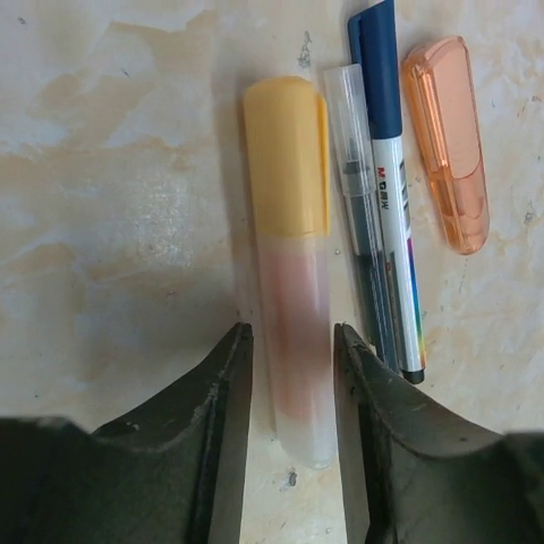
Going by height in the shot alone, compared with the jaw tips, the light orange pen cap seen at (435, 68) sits higher.
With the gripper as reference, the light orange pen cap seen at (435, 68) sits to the right.
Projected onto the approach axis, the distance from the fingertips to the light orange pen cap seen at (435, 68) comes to 0.076 m.
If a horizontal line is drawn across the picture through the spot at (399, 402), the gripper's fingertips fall above it.
